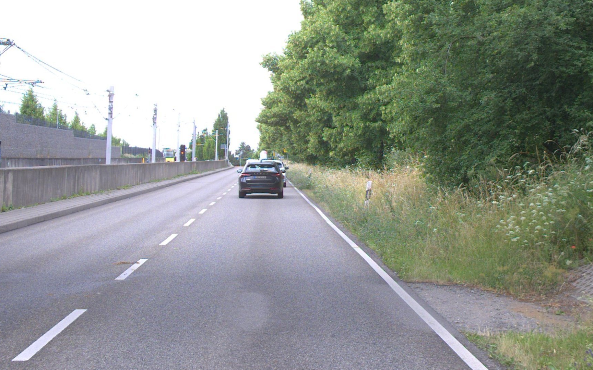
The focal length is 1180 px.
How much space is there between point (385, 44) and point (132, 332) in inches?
1194

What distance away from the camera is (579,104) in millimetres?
20562

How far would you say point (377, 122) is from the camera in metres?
39.1

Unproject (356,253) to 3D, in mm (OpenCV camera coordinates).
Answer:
(988, 1119, 19497)

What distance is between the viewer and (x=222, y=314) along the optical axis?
37.8 ft

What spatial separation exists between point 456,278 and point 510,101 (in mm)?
6612

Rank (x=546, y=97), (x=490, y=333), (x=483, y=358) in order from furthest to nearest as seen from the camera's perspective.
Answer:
(x=546, y=97) > (x=490, y=333) > (x=483, y=358)

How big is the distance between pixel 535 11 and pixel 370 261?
4.87m

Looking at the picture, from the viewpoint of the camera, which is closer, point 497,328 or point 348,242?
point 497,328

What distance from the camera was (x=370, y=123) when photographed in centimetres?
3891

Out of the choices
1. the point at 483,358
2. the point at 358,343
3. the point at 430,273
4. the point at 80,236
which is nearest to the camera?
the point at 483,358

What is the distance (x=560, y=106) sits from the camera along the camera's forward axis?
22514 millimetres

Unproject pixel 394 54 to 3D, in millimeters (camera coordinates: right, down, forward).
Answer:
(3344, -4426, 40191)

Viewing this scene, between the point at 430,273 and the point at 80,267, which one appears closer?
the point at 430,273

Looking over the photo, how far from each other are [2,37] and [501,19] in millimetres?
22761

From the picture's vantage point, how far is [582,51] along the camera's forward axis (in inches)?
757

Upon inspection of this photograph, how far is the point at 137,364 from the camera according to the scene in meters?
8.77

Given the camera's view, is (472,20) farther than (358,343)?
Yes

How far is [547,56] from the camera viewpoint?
19860 mm

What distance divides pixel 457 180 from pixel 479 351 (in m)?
12.5

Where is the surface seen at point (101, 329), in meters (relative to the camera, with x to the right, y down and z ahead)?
(-1.75, 1.28, 10.53)

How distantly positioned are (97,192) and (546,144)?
22.9 m

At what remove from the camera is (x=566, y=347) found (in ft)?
31.8
